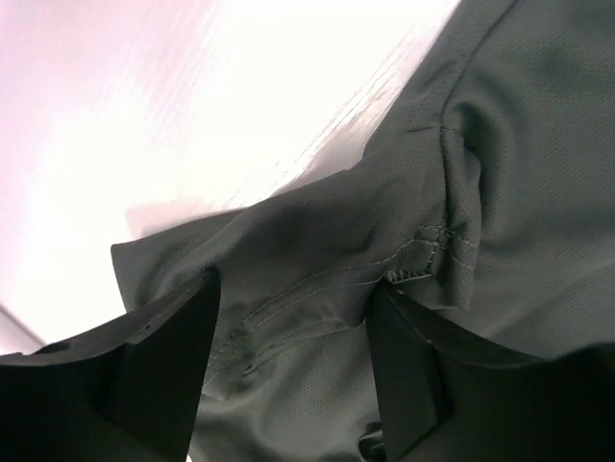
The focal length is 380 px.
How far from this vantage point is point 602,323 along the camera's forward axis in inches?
5.24

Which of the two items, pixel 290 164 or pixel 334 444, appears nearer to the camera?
pixel 290 164

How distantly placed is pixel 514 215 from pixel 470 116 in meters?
0.037

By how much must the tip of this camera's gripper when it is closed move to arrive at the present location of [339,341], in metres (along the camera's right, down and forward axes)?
(0.021, 0.027, 0.008)

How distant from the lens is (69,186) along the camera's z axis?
6.93 inches

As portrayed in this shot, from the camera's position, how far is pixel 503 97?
0.115 metres

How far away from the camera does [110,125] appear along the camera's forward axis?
0.520 feet

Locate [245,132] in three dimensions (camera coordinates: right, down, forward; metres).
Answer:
(-0.022, -0.040, 0.144)

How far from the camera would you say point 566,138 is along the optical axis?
116 mm

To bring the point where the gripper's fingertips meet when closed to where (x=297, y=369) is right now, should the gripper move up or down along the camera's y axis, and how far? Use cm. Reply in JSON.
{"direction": "down", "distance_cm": 4.1}

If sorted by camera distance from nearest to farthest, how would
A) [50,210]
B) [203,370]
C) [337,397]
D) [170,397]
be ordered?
[170,397] → [203,370] → [337,397] → [50,210]

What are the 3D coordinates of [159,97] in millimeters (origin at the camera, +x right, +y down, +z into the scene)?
(-57, -55, 148)

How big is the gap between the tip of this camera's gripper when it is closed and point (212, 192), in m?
0.049

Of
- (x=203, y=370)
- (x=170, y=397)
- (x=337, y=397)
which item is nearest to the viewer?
(x=170, y=397)

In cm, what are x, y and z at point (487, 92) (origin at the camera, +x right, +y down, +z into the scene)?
(5.7, -4.4, 11.5)

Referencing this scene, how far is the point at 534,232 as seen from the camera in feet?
0.419

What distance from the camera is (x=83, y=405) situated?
61 millimetres

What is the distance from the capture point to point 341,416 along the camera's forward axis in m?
0.166

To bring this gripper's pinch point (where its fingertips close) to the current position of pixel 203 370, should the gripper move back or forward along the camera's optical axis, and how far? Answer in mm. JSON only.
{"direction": "back", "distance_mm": 19}

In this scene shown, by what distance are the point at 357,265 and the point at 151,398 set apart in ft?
0.257

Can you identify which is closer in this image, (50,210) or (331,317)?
(331,317)

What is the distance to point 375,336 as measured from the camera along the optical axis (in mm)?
130

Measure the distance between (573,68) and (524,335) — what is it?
0.308 feet

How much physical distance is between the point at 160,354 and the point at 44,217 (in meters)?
0.139

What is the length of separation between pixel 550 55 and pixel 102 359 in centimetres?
13.9
